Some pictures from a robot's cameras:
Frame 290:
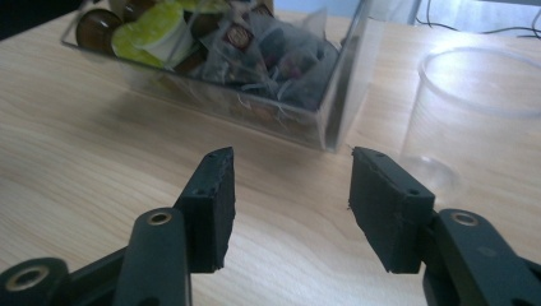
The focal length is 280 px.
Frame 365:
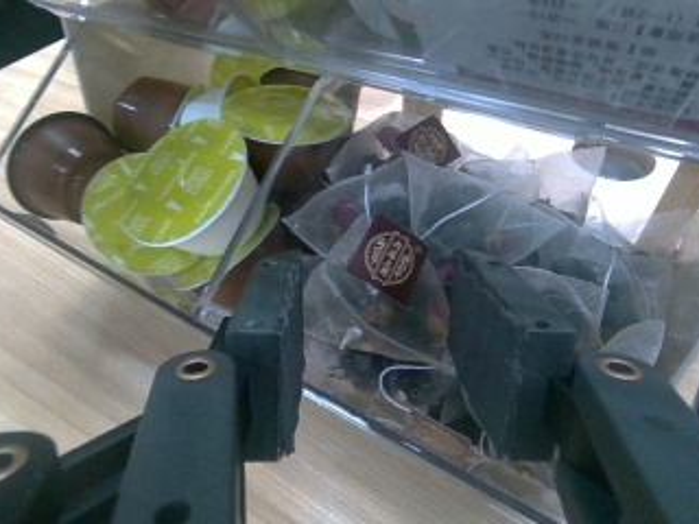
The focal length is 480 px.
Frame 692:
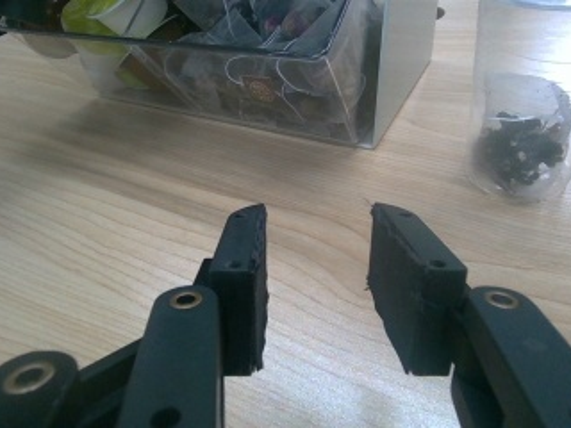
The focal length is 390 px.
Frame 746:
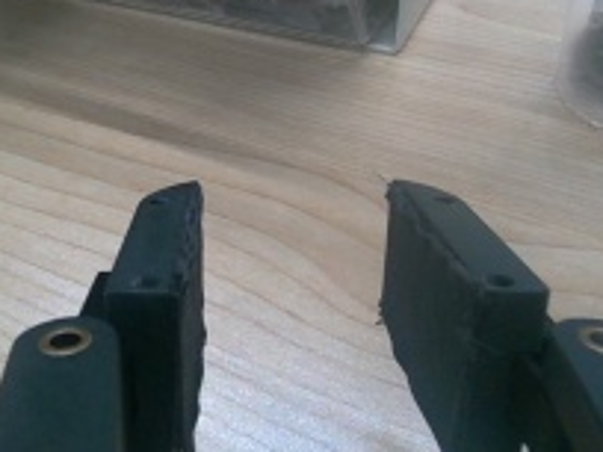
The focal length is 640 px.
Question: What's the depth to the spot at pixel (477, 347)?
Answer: 75 mm

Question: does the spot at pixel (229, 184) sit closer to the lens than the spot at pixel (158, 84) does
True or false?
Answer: true

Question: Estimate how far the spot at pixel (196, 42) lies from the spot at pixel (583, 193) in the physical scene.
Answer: 142 mm

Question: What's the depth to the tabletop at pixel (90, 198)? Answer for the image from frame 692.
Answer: 242 mm

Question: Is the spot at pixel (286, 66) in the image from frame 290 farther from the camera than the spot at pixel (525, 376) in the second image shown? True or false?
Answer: true

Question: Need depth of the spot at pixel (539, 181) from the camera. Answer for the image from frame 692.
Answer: 178 mm

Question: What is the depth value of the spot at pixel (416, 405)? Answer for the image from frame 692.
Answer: 132 mm

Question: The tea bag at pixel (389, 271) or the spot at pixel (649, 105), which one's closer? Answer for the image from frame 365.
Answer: the spot at pixel (649, 105)

